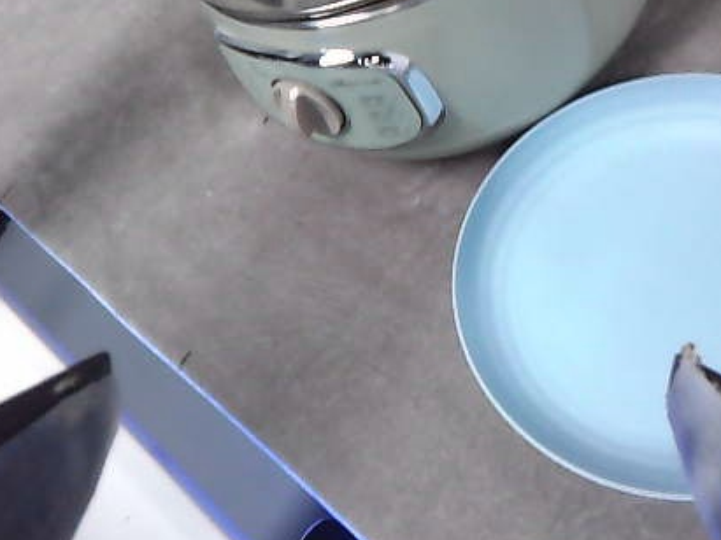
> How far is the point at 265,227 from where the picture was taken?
I'd say 0.479 m.
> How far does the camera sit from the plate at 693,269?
0.364 m.
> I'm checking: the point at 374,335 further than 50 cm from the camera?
No
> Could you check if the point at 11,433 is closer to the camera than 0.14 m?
Yes
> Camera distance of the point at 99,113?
Around 0.578 m.
